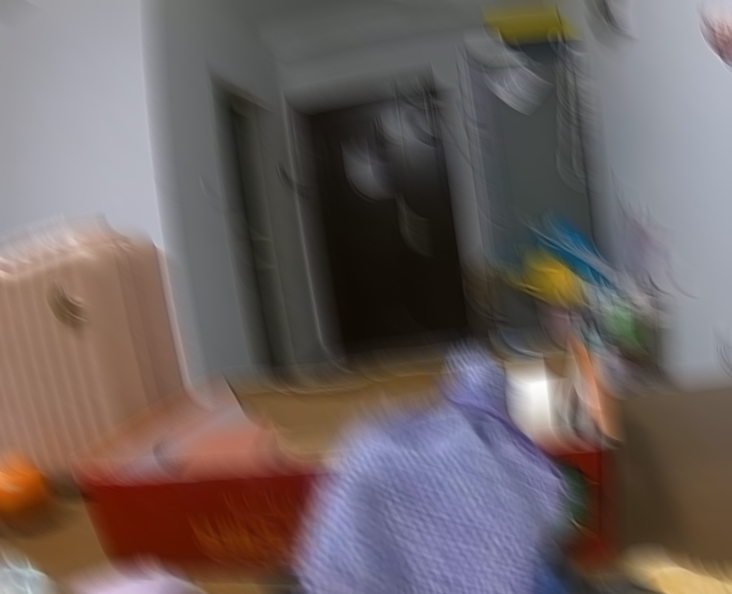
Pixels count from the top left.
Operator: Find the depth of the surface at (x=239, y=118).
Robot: 4.19 metres
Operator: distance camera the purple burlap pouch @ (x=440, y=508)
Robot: 0.12 metres
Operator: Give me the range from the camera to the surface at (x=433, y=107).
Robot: 4.75 metres
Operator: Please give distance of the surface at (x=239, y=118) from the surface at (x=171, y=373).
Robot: 3.87 metres
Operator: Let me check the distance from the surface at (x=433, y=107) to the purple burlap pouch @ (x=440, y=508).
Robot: 4.92 metres
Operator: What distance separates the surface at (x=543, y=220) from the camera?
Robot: 2.98 metres
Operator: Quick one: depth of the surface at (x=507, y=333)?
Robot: 3.11 metres
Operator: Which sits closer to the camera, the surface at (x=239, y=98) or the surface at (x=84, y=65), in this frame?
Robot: the surface at (x=84, y=65)
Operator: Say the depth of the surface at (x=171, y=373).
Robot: 0.62 metres
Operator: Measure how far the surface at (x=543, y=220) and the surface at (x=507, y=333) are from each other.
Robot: 0.61 metres
